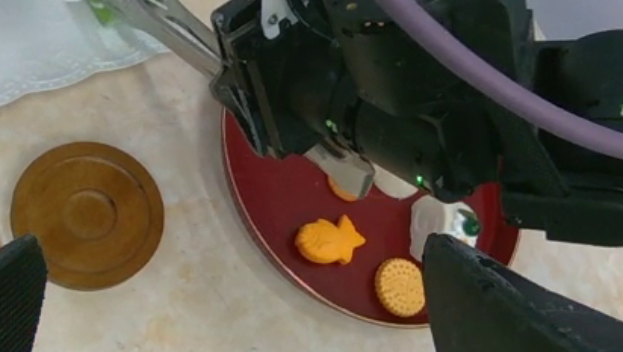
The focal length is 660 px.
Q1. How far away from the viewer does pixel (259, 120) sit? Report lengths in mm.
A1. 381 mm

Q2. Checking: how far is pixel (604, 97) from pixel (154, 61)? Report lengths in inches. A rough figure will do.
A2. 15 in

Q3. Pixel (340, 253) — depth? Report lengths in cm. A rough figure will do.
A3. 53 cm

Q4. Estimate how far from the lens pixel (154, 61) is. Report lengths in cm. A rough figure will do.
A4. 53 cm

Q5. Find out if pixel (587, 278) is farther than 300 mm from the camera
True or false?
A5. true

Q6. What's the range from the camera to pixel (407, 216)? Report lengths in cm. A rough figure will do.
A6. 59 cm

